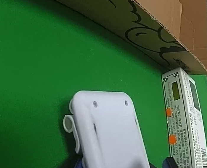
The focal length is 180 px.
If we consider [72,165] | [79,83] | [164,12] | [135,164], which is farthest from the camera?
[164,12]

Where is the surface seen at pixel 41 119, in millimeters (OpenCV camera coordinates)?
(-43, 23, 116)

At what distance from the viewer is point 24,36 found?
0.127 m

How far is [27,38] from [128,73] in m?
0.123

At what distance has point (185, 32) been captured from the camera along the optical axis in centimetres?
34.6

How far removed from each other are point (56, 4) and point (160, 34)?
11.3cm

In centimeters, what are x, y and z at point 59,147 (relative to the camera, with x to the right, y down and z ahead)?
(-3.2, 4.3, 11.8)

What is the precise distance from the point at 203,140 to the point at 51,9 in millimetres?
267

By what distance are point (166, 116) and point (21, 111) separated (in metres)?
0.202

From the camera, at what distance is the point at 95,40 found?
0.187 metres

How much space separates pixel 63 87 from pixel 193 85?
22.1cm

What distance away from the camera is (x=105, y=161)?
0.111 meters

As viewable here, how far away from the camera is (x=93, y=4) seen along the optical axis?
15.9cm

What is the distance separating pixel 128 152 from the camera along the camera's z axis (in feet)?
0.417

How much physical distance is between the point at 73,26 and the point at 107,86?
0.068 meters

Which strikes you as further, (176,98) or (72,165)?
(176,98)

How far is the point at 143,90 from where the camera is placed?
0.223 m

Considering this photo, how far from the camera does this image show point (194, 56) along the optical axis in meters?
0.217

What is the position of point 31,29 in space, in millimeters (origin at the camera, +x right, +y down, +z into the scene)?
(-59, -45, 134)

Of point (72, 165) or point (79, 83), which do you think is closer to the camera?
point (72, 165)

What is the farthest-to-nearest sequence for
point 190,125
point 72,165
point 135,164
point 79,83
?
point 190,125
point 79,83
point 135,164
point 72,165

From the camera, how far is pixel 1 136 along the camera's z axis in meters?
0.092

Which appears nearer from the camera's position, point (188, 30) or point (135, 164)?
point (135, 164)
